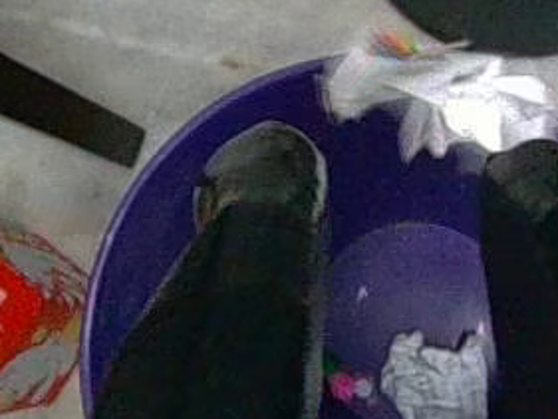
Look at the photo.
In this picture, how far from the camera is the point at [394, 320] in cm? 64.2 centimeters
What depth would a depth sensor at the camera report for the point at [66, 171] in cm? 75.4 centimeters
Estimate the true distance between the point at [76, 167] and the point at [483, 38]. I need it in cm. 38.2 centimeters
